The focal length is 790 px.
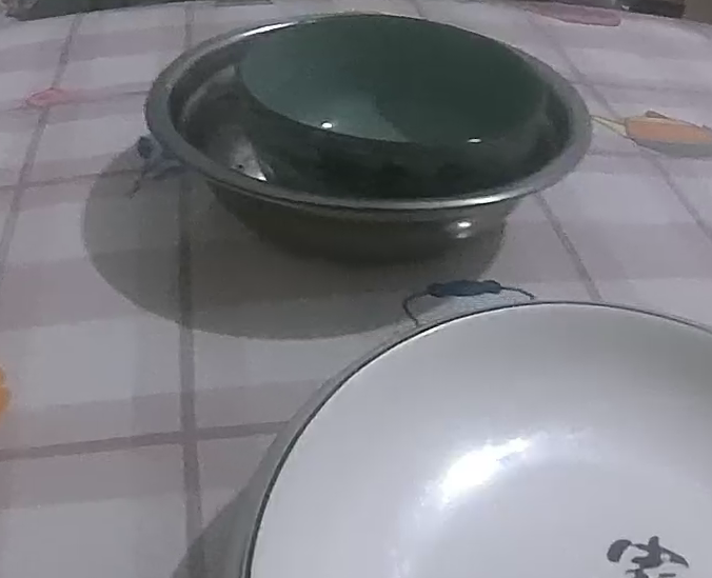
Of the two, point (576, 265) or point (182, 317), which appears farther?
point (576, 265)

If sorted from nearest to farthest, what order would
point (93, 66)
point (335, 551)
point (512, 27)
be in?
point (335, 551) → point (93, 66) → point (512, 27)

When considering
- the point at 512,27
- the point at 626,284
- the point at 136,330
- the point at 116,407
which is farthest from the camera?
the point at 512,27

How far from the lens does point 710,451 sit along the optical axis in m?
0.204

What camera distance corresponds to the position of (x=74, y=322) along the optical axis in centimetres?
26.1

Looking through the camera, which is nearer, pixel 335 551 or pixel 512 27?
pixel 335 551

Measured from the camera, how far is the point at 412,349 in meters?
0.198

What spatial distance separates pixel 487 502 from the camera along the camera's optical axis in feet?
0.631

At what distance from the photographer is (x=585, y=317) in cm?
21.4

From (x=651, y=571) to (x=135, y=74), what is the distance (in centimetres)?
35.5

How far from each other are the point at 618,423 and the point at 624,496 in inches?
0.85

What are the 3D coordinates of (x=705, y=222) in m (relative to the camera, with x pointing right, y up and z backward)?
(0.156, 0.035, -0.331)

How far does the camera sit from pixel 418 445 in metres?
0.193

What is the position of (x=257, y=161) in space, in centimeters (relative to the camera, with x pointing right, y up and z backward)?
(-3.4, 4.5, -27.1)

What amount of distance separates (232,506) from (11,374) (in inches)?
3.68

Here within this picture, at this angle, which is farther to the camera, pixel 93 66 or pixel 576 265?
pixel 93 66

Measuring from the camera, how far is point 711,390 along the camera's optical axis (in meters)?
0.208

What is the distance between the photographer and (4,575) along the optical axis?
7.33 inches

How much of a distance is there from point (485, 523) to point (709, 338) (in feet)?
0.285

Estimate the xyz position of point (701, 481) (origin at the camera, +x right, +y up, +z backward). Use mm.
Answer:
(97, -51, -201)

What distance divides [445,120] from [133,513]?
0.176 meters

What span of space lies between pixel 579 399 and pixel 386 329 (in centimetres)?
7.7

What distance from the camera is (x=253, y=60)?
287 mm
